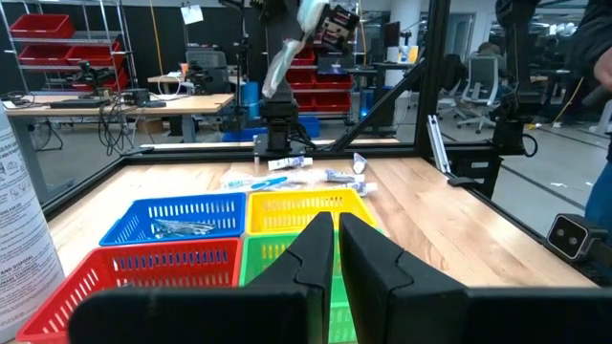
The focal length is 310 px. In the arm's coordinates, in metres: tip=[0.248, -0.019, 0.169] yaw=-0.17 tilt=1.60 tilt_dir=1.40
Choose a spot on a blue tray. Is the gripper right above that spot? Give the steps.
Blue tray: at (220, 209)
Going straight down, the gripper lands: below the picture
Offset right in the picture ≈ -0.131 m
Offset up in the picture ≈ 0.291 m
Picture right, in the arm's axes = (cos(yaw), sin(yaw)) = (cos(-0.17), sin(-0.17)) = (0.986, -0.169)
Picture up, in the arm's axes = (-sin(yaw), cos(yaw)) = (0.169, 0.986)
Move = offset right × picture right + offset up × picture up = -0.131 × (0.986, -0.169) + 0.291 × (0.169, 0.986) = (-0.080, 0.309) m
Goal = tip + move = (0.248, -0.019) + (-0.080, 0.309) = (0.168, 0.290) m
Length of the move = √((-0.080)² + 0.309²) = 0.319 m
Lined up (within 0.02 m)? 0.319 ≥ 0.02, so no
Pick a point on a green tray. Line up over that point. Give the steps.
Green tray: at (264, 247)
Going straight down, the gripper lands: below the picture
Offset right in the picture ≈ -0.057 m
Offset up in the picture ≈ 0.192 m
Picture right, in the arm's axes = (cos(yaw), sin(yaw)) = (cos(-0.17), sin(-0.17)) = (0.986, -0.169)
Picture up, in the arm's axes = (-sin(yaw), cos(yaw)) = (0.169, 0.986)
Move = offset right × picture right + offset up × picture up = -0.057 × (0.986, -0.169) + 0.192 × (0.169, 0.986) = (-0.024, 0.199) m
Goal = tip + move = (0.248, -0.019) + (-0.024, 0.199) = (0.224, 0.180) m
Length of the move = √((-0.024)² + 0.199²) = 0.200 m
Lined up before moving (within 0.02 m)? 0.200 ≥ 0.02, so no
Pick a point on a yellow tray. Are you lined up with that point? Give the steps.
Yellow tray: at (281, 210)
Going straight down, the gripper lands: below the picture
Offset right in the picture ≈ -0.049 m
Offset up in the picture ≈ 0.306 m
Picture right, in the arm's axes = (cos(yaw), sin(yaw)) = (cos(-0.17), sin(-0.17)) = (0.986, -0.169)
Picture up, in the arm's axes = (-sin(yaw), cos(yaw)) = (0.169, 0.986)
Move = offset right × picture right + offset up × picture up = -0.049 × (0.986, -0.169) + 0.306 × (0.169, 0.986) = (0.003, 0.310) m
Goal = tip + move = (0.248, -0.019) + (0.003, 0.310) = (0.251, 0.291) m
Length of the move = √(0.003² + 0.310²) = 0.310 m
Lined up (within 0.02 m)? 0.310 ≥ 0.02, so no
